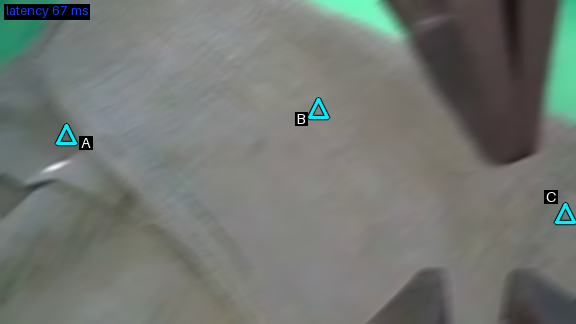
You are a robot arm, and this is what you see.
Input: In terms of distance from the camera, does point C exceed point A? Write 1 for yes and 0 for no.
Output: 0
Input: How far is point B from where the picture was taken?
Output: Approximately 30.1 centimetres.
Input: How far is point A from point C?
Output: Approximately 26.3 centimetres.
